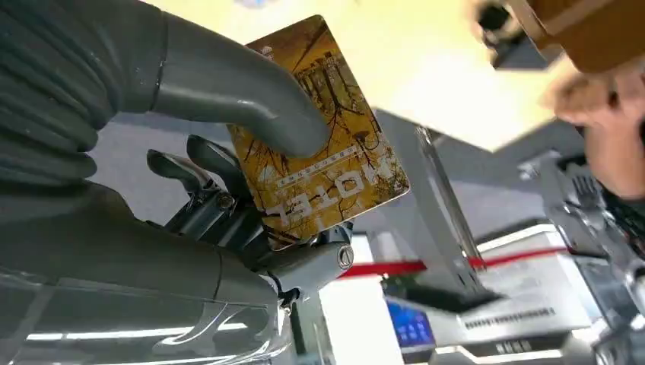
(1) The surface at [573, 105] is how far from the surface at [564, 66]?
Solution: 6.6cm
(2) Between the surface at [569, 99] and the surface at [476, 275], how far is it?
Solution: 112.6cm
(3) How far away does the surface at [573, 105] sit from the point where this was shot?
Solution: 42.0cm
